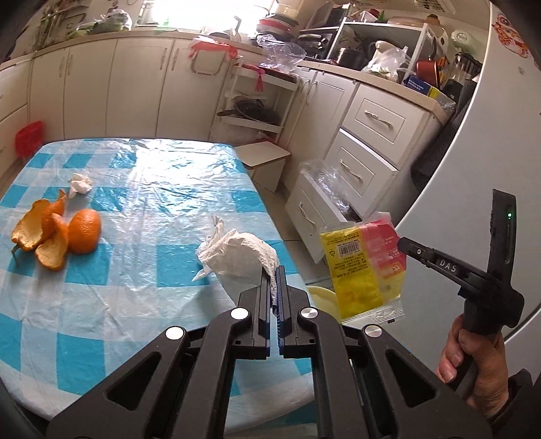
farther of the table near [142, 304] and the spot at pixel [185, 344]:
the table near [142, 304]
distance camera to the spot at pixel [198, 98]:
106 cm
